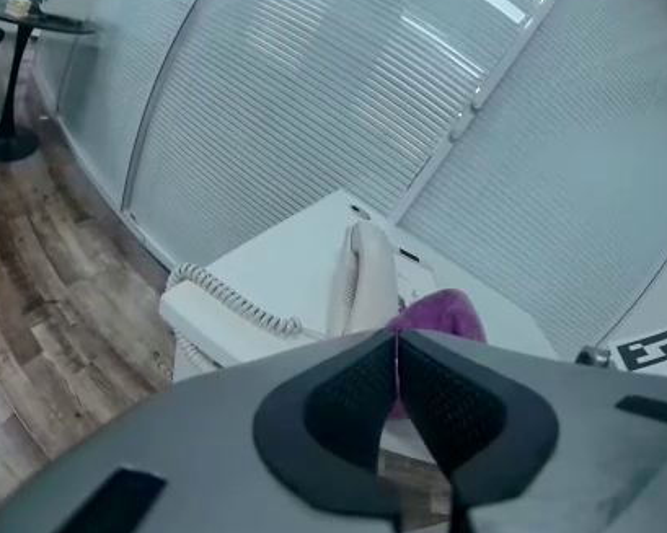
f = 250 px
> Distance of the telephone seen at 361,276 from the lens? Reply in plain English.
Estimated at 269 millimetres.
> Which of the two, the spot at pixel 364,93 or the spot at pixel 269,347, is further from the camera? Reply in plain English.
The more distant is the spot at pixel 364,93.
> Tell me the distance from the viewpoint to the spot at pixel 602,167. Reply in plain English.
Roughly 441 millimetres from the viewpoint.
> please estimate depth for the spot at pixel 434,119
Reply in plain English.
Roughly 568 millimetres from the viewpoint.
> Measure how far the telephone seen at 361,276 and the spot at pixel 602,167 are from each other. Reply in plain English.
I'd say 878 millimetres.
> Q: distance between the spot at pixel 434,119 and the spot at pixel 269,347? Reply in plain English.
I get 675 millimetres.
